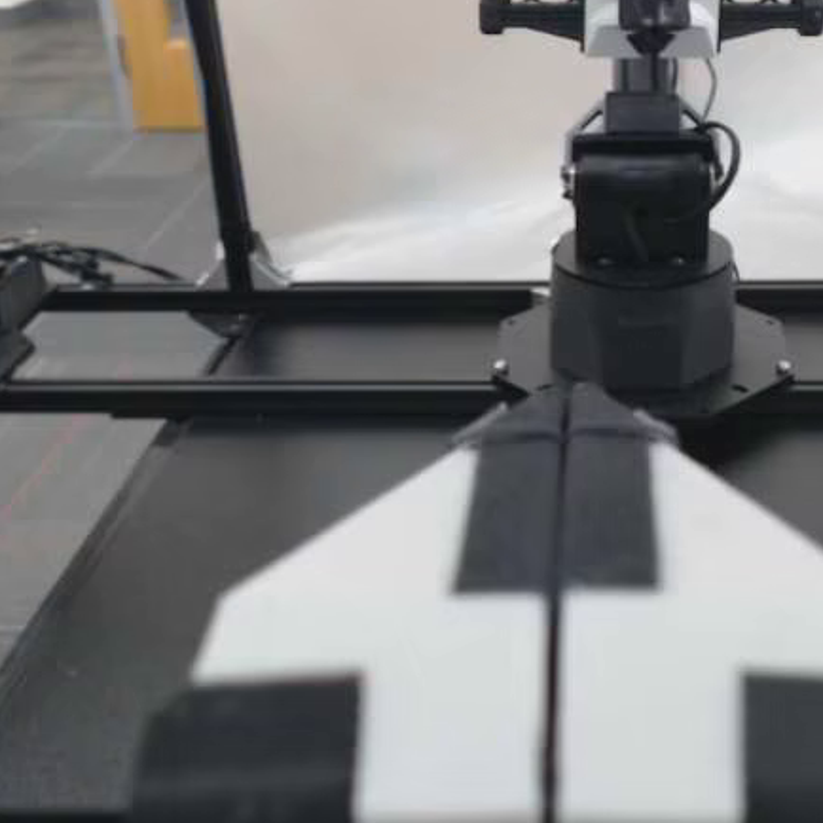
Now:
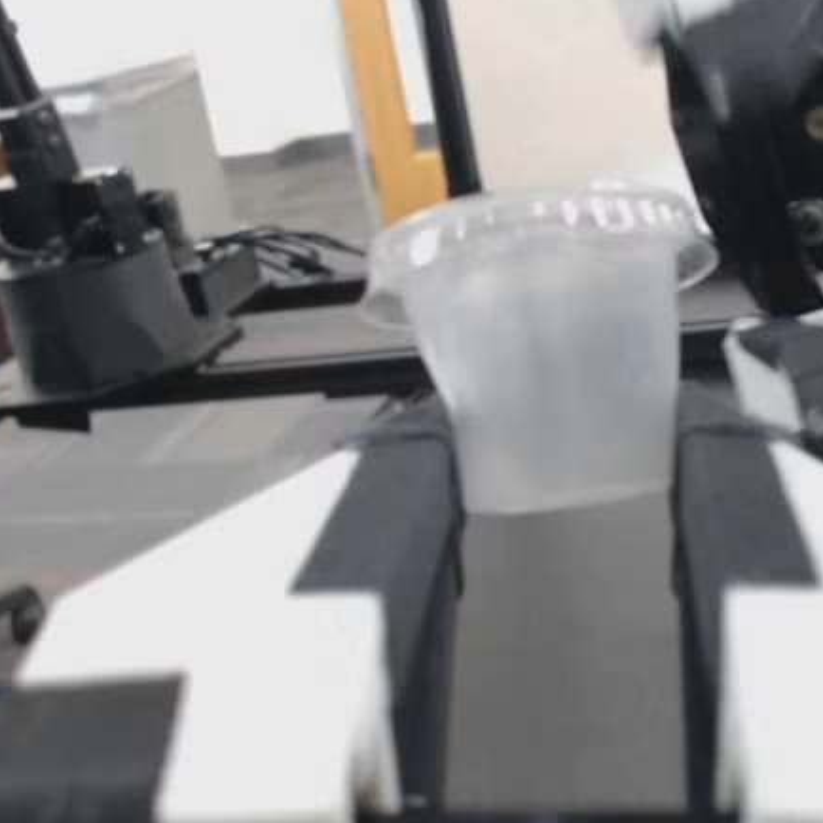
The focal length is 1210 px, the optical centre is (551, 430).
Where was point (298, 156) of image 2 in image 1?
[40, 15]
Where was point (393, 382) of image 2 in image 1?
[174, 408]
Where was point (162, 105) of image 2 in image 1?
out of view
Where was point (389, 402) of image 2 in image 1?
[167, 424]
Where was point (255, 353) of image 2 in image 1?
[48, 370]
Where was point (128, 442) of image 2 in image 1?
out of view
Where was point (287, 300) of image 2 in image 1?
[70, 301]
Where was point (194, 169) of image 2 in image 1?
out of view
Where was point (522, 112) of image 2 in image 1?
[287, 154]
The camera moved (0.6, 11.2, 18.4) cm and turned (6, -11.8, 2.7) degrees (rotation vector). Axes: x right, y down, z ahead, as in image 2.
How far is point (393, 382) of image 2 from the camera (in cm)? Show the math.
Same point in image 1: (174, 408)
Lens distortion: small
With the camera's turn undone = (174, 408) rotated by (-6, 11.8, -2.7) degrees = (436, 545)
Parallax in y = 545 - 382 = 163 px
Pixels from centre = 545 - 430 = 115 px
Depth = (focal length * move down - pixels from centre * move ahead) / parallax = (1210 * 11.2 - 115 * 18.4) / 163 = (13552 - 2116) / 163 = 11436 / 163 = 70.2 cm
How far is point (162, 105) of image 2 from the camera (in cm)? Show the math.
Same point in image 1: out of view, so can't triangulate
Estimated depth ≈ 323.4 cm
